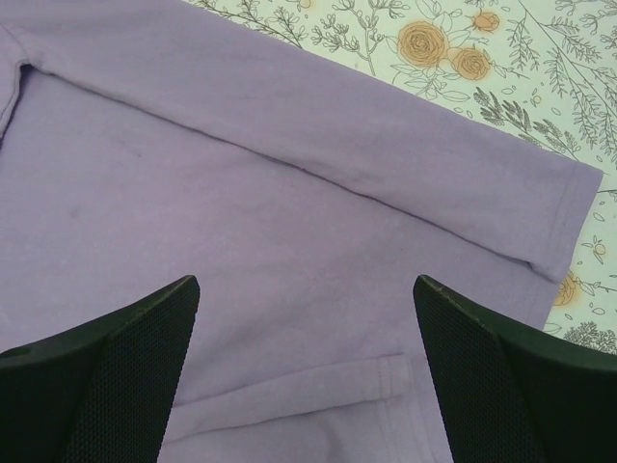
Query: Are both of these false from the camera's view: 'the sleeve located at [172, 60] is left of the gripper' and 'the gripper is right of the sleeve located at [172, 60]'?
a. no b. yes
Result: a
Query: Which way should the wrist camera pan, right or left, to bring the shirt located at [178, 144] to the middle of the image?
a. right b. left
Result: b
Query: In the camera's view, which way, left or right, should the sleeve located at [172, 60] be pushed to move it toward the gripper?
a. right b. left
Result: a
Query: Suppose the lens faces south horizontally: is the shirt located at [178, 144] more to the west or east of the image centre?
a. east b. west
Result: a
